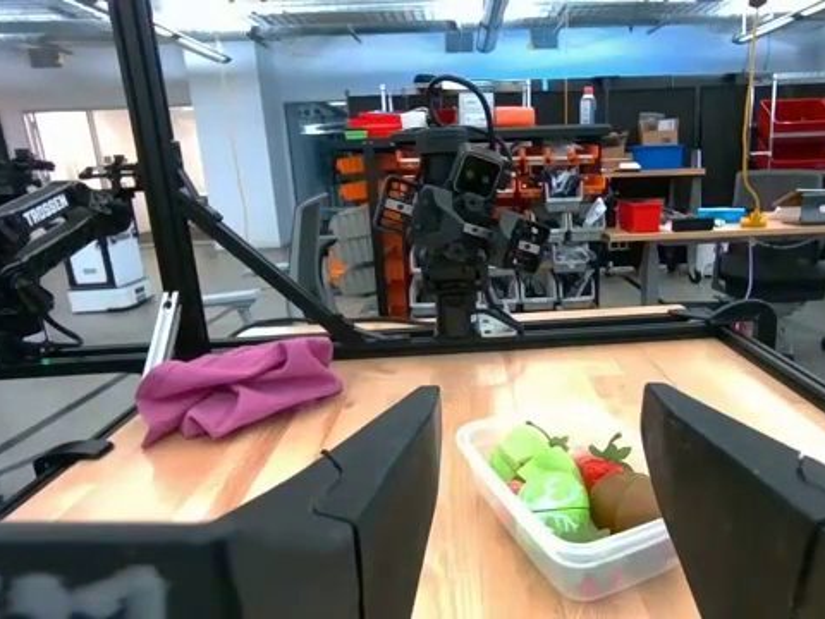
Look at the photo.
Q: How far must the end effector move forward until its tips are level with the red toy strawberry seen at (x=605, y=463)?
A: 0.247 m
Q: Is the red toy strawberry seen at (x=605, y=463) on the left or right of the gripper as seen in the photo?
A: Right
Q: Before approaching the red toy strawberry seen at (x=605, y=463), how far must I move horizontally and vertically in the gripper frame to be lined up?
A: Right by 0.076 m, down by 0.190 m
